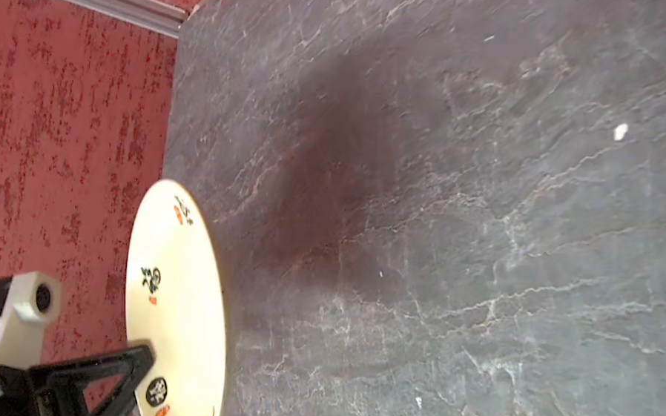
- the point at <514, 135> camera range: 28.5 centimetres.
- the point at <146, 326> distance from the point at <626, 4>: 32.8 centimetres.
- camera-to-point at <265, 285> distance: 47.7 centimetres.
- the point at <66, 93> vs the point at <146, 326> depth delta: 39.5 centimetres.
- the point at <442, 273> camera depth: 31.4 centimetres.
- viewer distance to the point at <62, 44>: 73.0 centimetres.
